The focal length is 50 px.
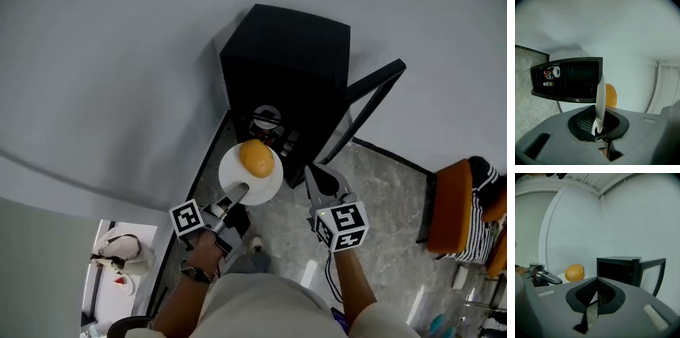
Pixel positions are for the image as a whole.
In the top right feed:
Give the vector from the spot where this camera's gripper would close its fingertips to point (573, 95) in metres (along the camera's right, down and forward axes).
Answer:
(-0.212, 0.069, 0.286)

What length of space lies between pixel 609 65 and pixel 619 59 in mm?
192

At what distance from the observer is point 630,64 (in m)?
0.75

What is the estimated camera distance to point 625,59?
718mm

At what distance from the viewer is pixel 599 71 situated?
37.2cm

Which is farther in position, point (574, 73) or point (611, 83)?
point (611, 83)

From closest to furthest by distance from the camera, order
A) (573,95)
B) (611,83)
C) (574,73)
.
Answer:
(573,95) < (574,73) < (611,83)

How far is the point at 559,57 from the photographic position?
61.1 cm

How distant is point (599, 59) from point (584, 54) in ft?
1.46

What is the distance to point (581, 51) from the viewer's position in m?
0.64

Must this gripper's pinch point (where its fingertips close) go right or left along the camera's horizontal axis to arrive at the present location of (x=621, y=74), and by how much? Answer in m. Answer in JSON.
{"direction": "right", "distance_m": 0.415}

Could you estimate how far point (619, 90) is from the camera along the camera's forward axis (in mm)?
843

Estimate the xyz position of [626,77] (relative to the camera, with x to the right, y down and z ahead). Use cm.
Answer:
(52.7, -9.4, 79.8)

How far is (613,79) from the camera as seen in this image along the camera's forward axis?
2.620ft

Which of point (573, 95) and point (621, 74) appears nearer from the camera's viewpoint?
point (573, 95)

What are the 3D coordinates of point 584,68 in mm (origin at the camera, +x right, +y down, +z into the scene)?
(-173, -184, 619)

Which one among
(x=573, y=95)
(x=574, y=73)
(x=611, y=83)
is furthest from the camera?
(x=611, y=83)

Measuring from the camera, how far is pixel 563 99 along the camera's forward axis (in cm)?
36.3

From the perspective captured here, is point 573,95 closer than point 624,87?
Yes

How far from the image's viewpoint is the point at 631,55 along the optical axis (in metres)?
0.70

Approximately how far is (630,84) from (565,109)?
1.51 meters

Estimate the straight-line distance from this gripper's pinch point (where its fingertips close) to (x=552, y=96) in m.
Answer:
0.50

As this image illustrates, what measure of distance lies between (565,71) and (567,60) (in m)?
0.33

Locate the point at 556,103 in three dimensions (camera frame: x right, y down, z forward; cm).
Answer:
(-96.2, 49.8, 90.0)

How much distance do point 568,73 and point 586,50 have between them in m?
0.44

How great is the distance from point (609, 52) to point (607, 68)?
24.8 centimetres

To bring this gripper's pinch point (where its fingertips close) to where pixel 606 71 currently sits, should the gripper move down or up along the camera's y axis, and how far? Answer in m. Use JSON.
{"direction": "up", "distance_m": 0.230}
